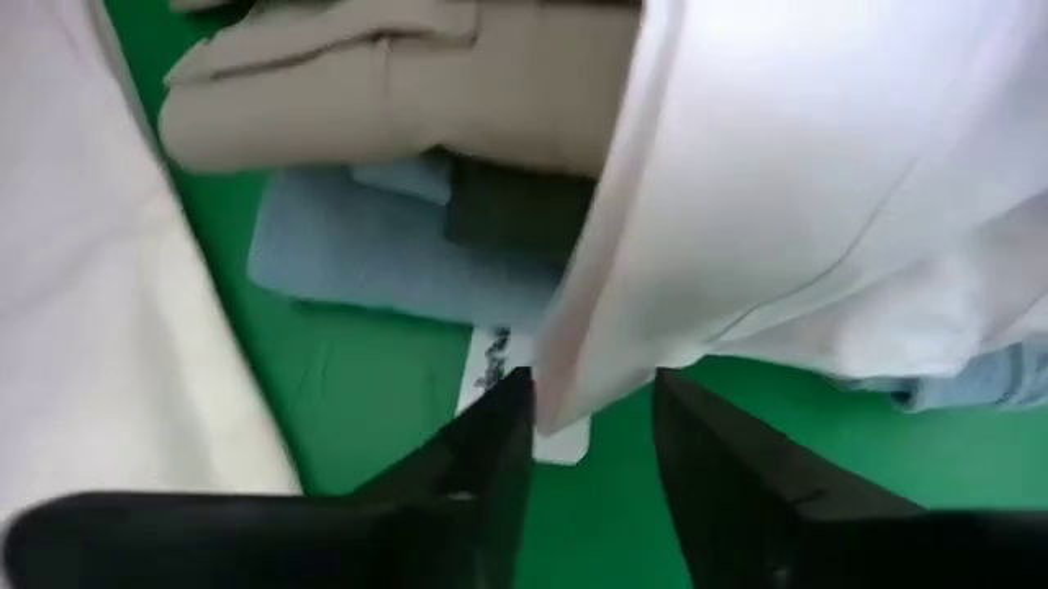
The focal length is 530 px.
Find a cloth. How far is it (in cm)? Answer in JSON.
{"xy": [351, 246], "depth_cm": 13.3}
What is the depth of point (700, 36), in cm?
7.3
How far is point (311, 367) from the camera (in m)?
0.15
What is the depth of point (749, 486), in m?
0.07
